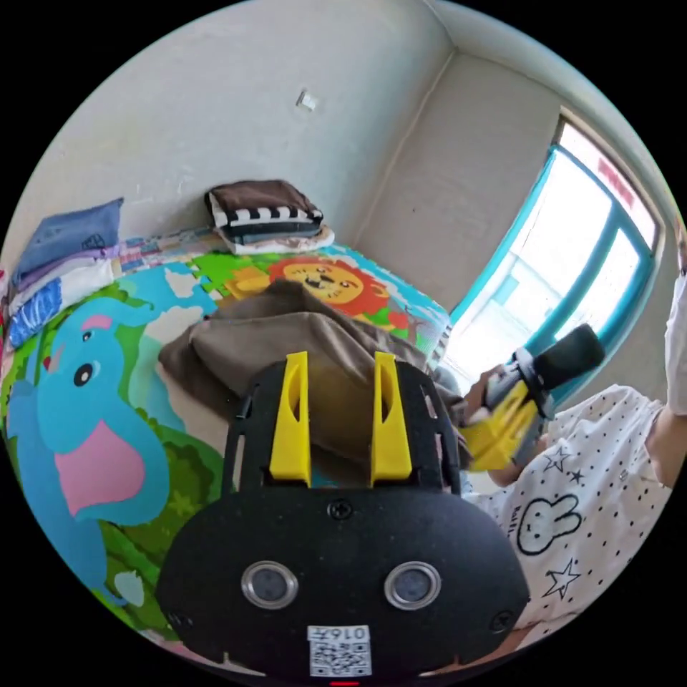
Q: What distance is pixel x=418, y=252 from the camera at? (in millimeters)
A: Roughly 1694 mm.
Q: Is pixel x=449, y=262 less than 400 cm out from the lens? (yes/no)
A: Yes.
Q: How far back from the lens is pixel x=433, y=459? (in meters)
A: Roughly 0.063 m.
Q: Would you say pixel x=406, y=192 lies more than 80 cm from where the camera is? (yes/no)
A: Yes.
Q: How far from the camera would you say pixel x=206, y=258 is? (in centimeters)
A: Roughly 55.3 cm.
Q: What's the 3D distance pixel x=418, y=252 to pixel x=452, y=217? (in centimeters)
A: Roughly 46.8 cm.
